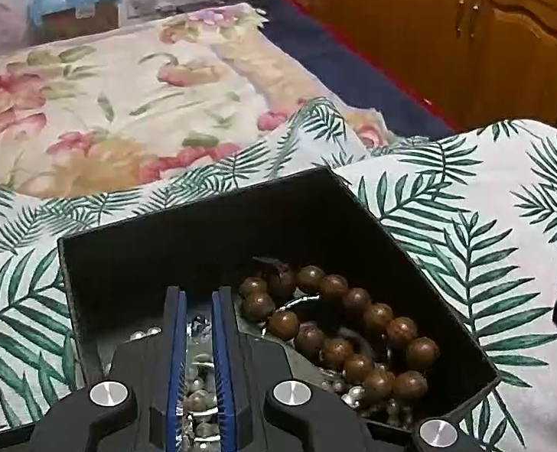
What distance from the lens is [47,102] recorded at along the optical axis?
2.963 feet

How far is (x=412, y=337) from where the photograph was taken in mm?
180

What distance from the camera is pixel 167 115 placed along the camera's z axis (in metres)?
0.87

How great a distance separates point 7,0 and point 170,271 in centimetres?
188.8

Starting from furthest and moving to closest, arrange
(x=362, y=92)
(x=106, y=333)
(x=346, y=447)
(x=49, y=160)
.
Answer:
(x=362, y=92), (x=49, y=160), (x=106, y=333), (x=346, y=447)

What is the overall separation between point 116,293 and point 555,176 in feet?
1.07

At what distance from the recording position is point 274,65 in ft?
3.50

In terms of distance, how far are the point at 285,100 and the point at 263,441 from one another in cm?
90.1

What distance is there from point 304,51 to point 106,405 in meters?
1.15

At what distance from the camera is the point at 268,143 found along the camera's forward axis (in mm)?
711

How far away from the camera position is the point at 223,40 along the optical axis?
1.16 m

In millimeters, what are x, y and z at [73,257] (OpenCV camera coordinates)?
(-83, 14, 180)

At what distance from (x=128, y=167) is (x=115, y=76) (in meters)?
0.38

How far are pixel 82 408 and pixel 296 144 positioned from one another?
0.57m

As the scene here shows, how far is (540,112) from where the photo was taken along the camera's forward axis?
118.7 cm

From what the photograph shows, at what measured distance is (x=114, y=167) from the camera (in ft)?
2.40

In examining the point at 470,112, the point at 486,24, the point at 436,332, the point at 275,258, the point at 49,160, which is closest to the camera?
the point at 436,332

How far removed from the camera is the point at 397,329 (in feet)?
0.60

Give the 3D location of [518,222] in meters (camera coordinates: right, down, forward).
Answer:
(0.161, 0.001, 0.287)

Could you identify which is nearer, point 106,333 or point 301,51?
point 106,333

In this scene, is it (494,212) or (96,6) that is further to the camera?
(96,6)

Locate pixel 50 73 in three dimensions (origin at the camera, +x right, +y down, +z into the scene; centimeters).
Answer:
(-53.8, -36.3, 98.9)

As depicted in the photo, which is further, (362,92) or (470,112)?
(470,112)
